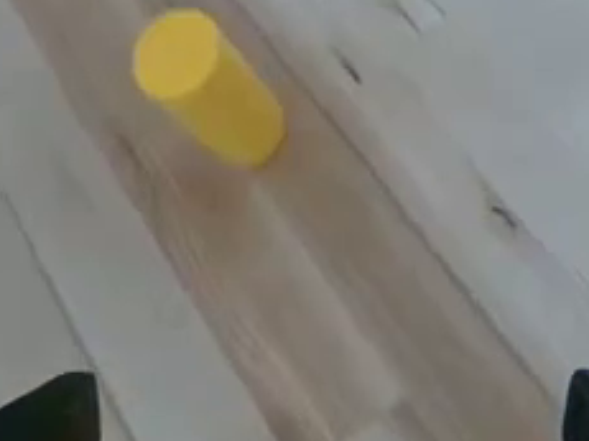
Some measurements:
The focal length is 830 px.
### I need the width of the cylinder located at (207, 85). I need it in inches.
1.2 in

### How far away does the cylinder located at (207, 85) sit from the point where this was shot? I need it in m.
0.249 m or so.

